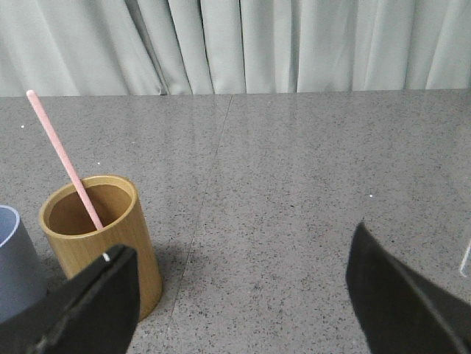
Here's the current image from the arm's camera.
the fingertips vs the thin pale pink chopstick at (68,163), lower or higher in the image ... lower
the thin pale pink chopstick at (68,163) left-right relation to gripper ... left
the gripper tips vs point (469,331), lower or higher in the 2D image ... higher
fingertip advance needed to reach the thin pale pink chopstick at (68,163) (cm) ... 20.9
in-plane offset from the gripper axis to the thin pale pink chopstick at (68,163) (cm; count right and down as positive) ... [-15.3, 3.9]
